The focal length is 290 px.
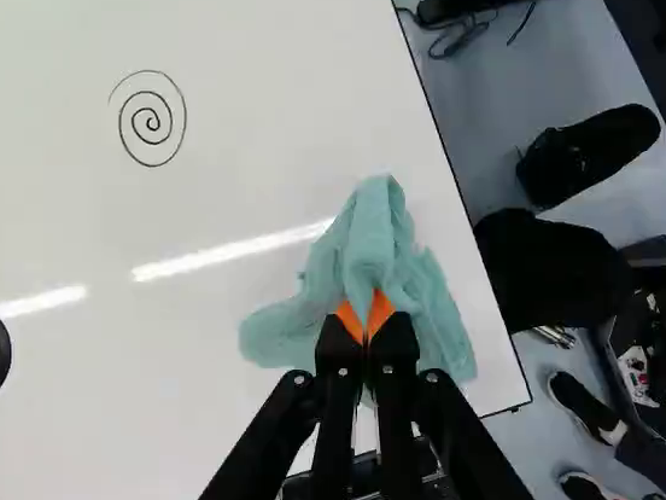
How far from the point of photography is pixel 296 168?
0.29 metres

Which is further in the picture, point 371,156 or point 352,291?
point 371,156

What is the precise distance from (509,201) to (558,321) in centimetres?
46.1

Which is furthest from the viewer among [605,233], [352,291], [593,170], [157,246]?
[605,233]

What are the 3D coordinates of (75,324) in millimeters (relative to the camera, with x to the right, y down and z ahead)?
(-237, 69, 288)

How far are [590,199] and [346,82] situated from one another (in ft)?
3.79

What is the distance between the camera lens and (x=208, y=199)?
0.958 feet

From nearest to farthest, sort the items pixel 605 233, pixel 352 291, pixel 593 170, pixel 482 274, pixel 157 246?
1. pixel 352 291
2. pixel 482 274
3. pixel 157 246
4. pixel 593 170
5. pixel 605 233

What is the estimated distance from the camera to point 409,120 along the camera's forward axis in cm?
28.1

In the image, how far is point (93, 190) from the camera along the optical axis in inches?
12.02

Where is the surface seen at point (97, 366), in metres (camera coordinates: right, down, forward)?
(-0.212, 0.106, 0.280)

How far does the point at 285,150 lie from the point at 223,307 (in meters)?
0.16

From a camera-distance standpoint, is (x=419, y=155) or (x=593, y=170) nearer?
(x=419, y=155)

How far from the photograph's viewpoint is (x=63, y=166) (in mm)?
312

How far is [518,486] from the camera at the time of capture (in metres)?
0.08

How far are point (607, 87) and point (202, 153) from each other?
1488 millimetres

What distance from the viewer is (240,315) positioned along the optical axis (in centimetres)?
27.2

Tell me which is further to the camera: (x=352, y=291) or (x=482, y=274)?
(x=482, y=274)

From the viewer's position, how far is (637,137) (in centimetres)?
74.5

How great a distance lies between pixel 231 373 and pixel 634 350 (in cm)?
116.9

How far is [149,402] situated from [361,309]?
229mm

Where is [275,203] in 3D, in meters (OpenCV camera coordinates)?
(-0.053, -0.044, 0.284)

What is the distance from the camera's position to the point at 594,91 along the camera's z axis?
39.65 inches
